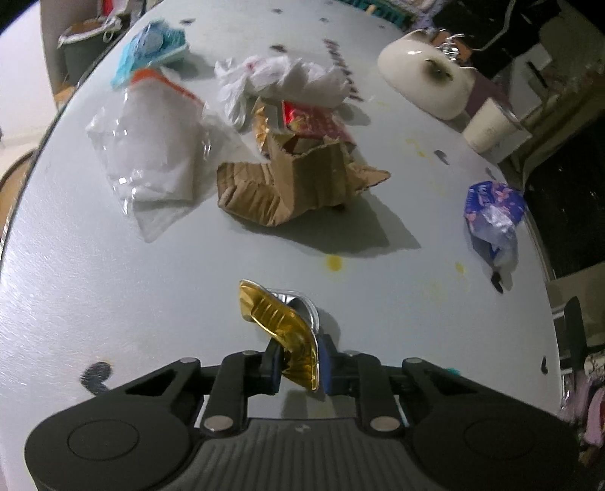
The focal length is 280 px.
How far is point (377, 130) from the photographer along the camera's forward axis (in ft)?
1.007

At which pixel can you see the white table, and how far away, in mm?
(114, 295), 151 mm

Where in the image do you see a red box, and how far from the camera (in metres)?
(314, 119), 0.235 metres

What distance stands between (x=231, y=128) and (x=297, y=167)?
126mm

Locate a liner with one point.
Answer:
(90, 33)

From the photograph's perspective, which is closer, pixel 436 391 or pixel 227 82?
pixel 436 391

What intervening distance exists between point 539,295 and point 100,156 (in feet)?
1.929

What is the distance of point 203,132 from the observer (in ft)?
0.652

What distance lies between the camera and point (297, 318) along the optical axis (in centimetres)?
14.5

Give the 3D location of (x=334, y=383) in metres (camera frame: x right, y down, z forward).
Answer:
(0.012, 0.039, 0.097)

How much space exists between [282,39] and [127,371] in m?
0.485

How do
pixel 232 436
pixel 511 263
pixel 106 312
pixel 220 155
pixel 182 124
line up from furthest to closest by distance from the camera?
pixel 511 263
pixel 220 155
pixel 182 124
pixel 106 312
pixel 232 436

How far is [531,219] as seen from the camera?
6.158ft

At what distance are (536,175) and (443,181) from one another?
96.26 inches

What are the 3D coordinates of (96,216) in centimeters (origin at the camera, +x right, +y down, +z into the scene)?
(-14.8, -4.3, 16.1)

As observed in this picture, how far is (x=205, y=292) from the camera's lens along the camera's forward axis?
0.174 meters

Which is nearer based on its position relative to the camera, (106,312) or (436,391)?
(436,391)

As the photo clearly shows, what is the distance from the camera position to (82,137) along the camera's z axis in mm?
173

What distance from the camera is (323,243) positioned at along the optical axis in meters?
0.218

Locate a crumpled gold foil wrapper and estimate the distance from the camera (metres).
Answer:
(278,321), 0.145 metres

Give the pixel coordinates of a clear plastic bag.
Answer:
(148, 151)

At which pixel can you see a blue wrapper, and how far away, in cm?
(492,215), 24.1 cm

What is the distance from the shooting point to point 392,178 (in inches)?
11.05
